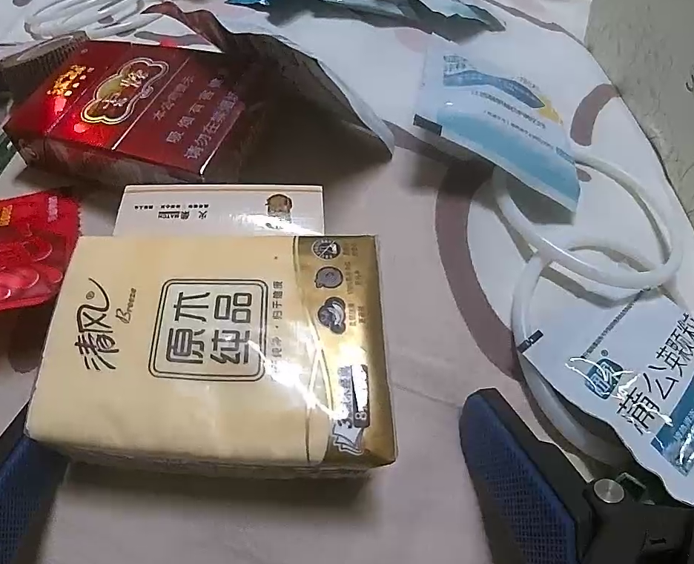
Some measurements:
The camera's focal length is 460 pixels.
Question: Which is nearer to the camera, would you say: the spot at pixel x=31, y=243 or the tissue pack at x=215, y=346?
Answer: the tissue pack at x=215, y=346

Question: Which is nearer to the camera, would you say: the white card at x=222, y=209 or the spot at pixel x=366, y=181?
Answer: the white card at x=222, y=209

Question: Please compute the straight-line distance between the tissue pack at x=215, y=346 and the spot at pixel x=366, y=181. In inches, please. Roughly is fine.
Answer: 3 inches

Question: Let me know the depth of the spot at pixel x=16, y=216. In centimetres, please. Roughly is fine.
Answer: 12 centimetres

